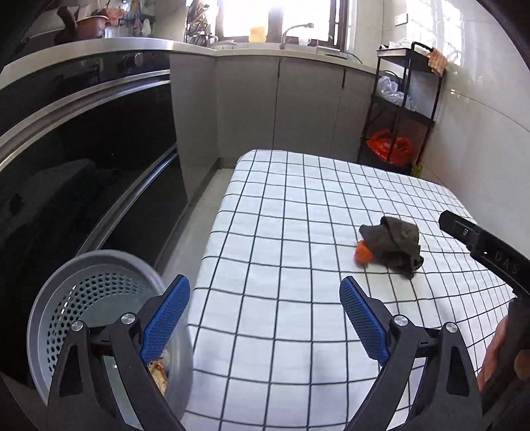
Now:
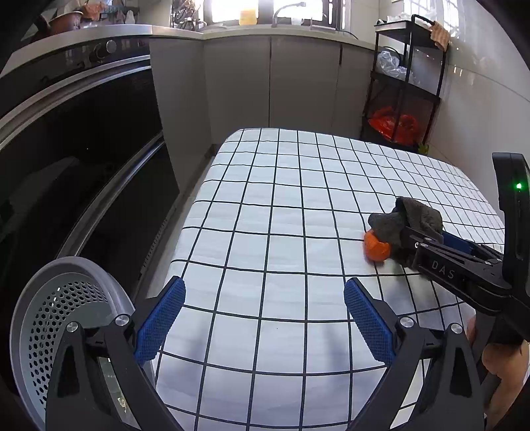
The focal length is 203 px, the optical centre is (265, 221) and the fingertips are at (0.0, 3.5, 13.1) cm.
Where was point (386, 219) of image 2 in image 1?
[373, 231]
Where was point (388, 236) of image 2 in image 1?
[375, 244]
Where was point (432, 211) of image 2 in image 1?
[410, 226]
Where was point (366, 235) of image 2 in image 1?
[357, 243]
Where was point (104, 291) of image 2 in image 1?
[143, 279]
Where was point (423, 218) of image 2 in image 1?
[402, 231]
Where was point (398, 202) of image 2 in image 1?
[382, 219]
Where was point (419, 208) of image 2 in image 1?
[399, 224]
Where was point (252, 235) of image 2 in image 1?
[269, 240]
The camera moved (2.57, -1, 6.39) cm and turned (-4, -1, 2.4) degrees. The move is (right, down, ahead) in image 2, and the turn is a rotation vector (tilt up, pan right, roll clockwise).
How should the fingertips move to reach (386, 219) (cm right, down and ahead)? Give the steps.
Same point in image 1: (373, 231)
Lens distortion: too large to triangulate
Depth by eye ≈ 18.2 cm
Right of the camera ≈ 12.4 cm
Down from the camera ≈ -0.2 cm
Offset = (right, down, depth) - fingertips = (12.4, -0.2, 18.2) - (0.0, 3.5, 13.1) = (12.4, -3.7, 5.1) cm
Would the fingertips close on that exact spot? no
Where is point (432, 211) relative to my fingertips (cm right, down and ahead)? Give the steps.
Same point in image 1: (410, 226)
Lens distortion: too large to triangulate
Depth by eye ≈ 16.5 cm
Right of the camera ≈ 18.1 cm
Down from the camera ≈ -1.1 cm
Offset = (right, down, depth) - fingertips = (18.1, -1.1, 16.5) - (0.0, 3.5, 13.1) = (18.1, -4.6, 3.4) cm
Would the fingertips close on that exact spot? no
